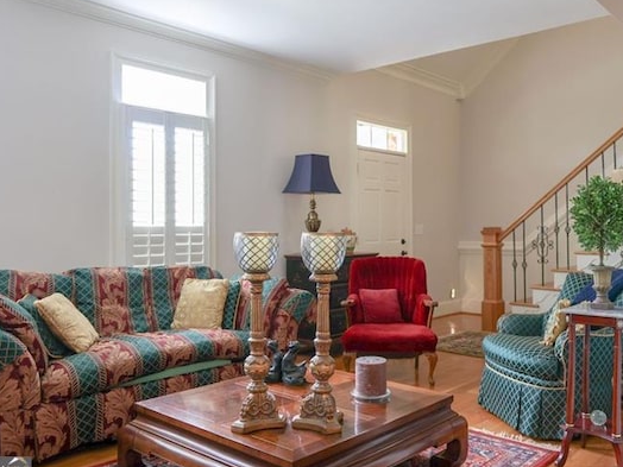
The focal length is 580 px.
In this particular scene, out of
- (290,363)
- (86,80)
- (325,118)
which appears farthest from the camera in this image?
(325,118)

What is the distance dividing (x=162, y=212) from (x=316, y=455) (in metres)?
2.99

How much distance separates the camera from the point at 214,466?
2.15m

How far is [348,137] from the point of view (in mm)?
6229

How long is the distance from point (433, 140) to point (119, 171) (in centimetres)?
432

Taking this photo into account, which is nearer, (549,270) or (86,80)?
(86,80)

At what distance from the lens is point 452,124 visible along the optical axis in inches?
305

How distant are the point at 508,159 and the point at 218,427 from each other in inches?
244

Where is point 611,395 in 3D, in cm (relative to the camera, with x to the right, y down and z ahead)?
(164, 88, 312)

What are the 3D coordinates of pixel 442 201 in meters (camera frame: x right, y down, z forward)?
(1.72, -0.42, 7.54)

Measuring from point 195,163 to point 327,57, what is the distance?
5.23 feet

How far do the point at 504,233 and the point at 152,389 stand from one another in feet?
14.1

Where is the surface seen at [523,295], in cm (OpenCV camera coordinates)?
(265, 77, 717)

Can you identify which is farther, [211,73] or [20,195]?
[211,73]

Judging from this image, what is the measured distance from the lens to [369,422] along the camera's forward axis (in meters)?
2.31

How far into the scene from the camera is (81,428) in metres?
3.08

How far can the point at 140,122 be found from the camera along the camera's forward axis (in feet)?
14.6

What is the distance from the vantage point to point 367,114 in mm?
6462

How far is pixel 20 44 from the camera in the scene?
153 inches

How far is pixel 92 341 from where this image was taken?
137 inches

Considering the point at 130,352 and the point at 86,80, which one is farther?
the point at 86,80

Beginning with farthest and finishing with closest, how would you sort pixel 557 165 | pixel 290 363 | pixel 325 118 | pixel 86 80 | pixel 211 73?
pixel 557 165 > pixel 325 118 > pixel 211 73 > pixel 86 80 > pixel 290 363

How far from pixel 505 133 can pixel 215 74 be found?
4.17 metres
